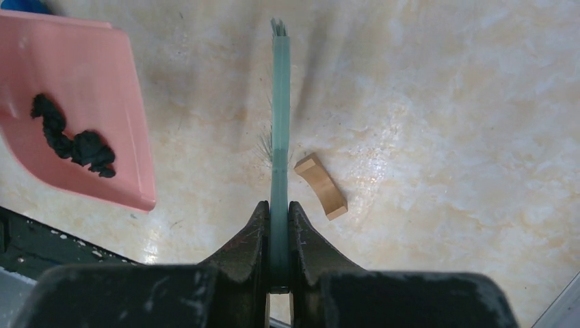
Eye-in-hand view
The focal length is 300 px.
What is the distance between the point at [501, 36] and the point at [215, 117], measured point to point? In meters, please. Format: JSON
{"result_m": 0.310}
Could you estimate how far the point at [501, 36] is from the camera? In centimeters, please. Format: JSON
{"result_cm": 28.0}
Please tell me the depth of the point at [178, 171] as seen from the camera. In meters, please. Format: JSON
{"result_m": 0.390}
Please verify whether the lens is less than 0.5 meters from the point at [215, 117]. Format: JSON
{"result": true}
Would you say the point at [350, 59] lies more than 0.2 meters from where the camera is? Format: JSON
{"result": true}
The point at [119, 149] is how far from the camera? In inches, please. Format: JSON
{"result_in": 9.3}
